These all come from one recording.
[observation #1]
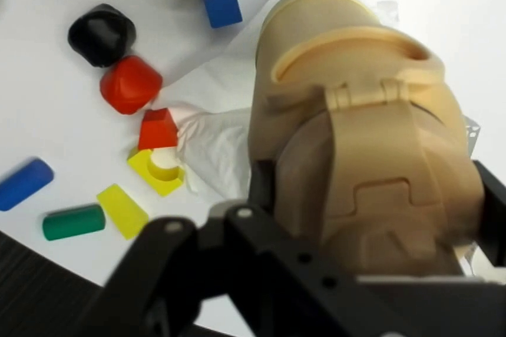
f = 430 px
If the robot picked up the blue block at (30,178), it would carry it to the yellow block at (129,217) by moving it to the right in the frame.
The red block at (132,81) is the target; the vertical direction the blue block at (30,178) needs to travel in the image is up.
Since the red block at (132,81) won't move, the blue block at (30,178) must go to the right in the image to meet it.
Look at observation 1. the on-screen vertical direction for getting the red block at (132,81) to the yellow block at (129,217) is down
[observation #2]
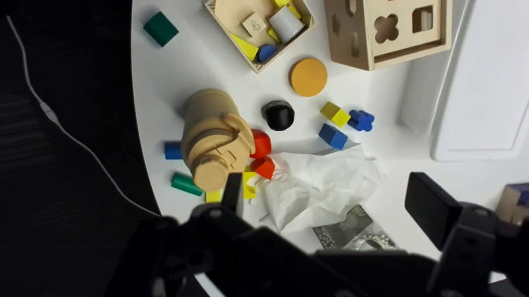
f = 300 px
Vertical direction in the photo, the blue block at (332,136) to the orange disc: up.
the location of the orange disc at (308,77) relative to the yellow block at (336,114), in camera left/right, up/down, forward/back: 5 centimeters left, 7 centimeters up and 1 centimeter forward
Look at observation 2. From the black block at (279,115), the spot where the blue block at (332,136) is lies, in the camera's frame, 10 centimeters right, 4 centimeters down and 3 centimeters forward.
